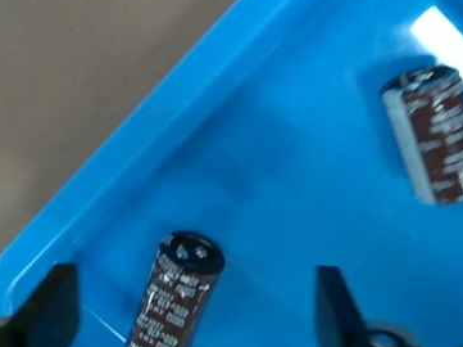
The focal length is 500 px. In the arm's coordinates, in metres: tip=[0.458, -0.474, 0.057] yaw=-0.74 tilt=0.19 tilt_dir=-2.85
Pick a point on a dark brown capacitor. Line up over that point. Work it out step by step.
Dark brown capacitor: pixel (187, 266)
Spot straight below the gripper: (217, 217)
Error right in the image ≈ -0.010 m
Error up in the image ≈ -0.012 m
Image right, in the arm's axes = (cos(yaw), sin(yaw)) = (cos(-0.74), sin(-0.74)) = (0.738, -0.674)
Image up, in the arm's axes = (-sin(yaw), cos(yaw)) = (0.674, 0.738)
Move = error right × image right + error up × image up = -0.010 × (0.738, -0.674) + (-0.012) × (0.674, 0.738) = (-0.015, -0.002) m
Goal = tip + move = (0.458, -0.474) + (-0.015, -0.002) = (0.443, -0.476) m
Distance to move = √((-0.015)² + (-0.002)²) = 0.015 m
Lined up to begin with (within 0.02 m)? 0.015 < 0.02, so yes
